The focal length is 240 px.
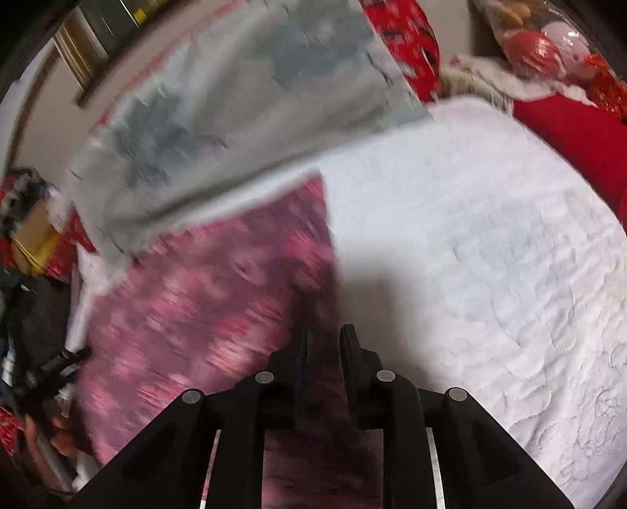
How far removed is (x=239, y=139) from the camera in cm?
26.7

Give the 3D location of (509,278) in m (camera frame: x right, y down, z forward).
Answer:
(0.120, 0.008, 0.115)

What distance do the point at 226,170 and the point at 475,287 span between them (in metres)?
0.30

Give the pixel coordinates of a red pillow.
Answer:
[580,141]

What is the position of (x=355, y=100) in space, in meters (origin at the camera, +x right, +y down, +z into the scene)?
(0.049, -0.203, 0.244)

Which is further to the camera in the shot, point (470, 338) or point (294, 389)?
point (470, 338)

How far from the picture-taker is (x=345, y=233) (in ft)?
0.63

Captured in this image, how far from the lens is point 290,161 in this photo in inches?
11.46

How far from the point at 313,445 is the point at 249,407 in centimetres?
6.3

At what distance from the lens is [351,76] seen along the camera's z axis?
0.22 metres

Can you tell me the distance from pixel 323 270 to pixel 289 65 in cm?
24.9

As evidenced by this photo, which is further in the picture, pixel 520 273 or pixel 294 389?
pixel 520 273

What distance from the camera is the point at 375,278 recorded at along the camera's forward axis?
0.522 feet

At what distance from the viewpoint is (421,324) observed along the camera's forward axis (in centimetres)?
12.9

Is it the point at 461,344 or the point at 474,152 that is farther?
the point at 474,152

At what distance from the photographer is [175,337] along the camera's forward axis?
16.3cm

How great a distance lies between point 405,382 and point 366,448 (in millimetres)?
59

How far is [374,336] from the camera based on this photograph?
0.453 feet
